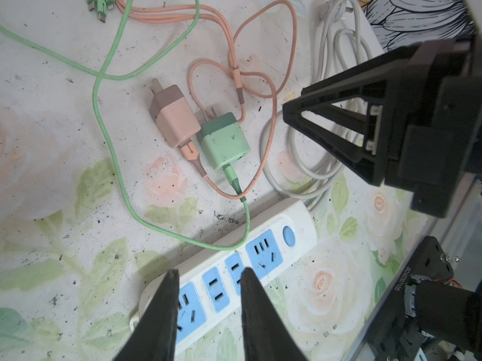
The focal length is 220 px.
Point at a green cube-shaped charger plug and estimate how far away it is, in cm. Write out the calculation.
Location: (219, 136)
Edge pixels: (211, 119), (233, 161)
Apparent size = √((233 - 211)² + (161 - 119)²) = 47 px
True size ≈ 4.6 cm
Depth = focal length × true size / apparent size = 220 × 4.6 / 47 = 21.5 cm
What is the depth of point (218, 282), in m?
0.20
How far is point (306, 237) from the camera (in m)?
0.24
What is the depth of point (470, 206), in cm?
41.7
